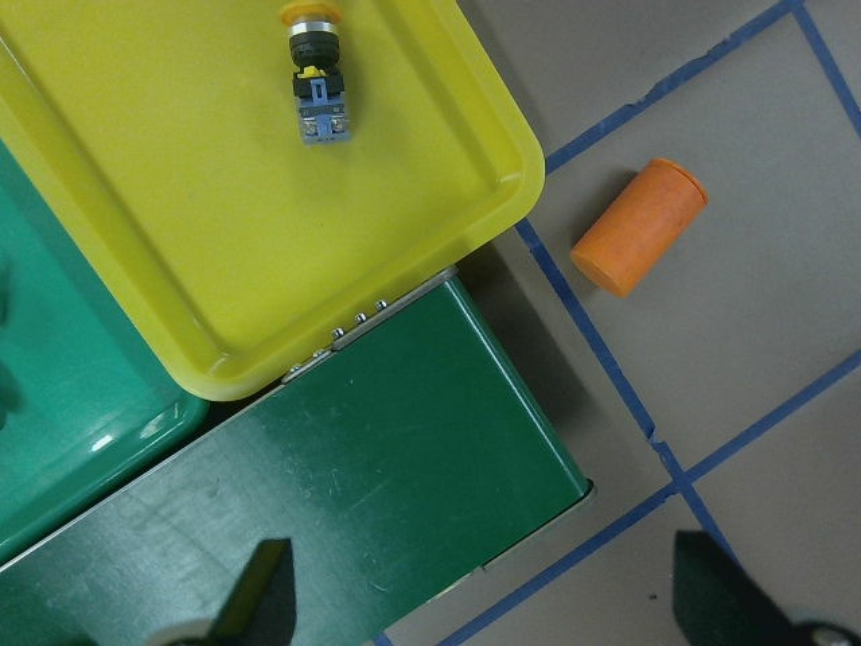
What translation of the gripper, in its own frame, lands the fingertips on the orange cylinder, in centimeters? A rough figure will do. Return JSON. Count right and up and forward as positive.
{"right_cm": 13, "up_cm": 11, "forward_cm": 24}
